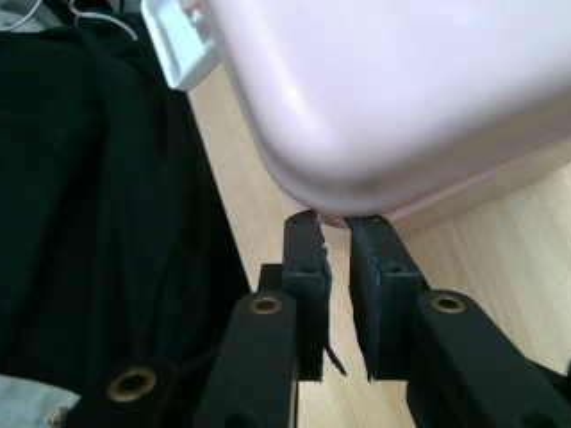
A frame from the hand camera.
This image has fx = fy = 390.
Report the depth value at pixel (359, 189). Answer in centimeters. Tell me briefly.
8.4 cm, roughly.

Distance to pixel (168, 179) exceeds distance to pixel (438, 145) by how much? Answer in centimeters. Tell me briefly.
Something like 16.8 cm.

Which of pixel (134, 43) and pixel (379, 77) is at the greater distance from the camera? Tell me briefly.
I think pixel (134, 43).

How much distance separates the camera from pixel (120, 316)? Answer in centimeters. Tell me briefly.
About 22.5 cm.

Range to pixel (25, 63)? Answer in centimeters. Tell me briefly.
The camera is 25.6 cm from pixel (25, 63).

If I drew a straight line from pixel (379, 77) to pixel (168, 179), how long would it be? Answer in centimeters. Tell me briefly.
19.1 cm

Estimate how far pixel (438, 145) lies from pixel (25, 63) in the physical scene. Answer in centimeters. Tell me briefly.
The distance is about 27.9 cm.

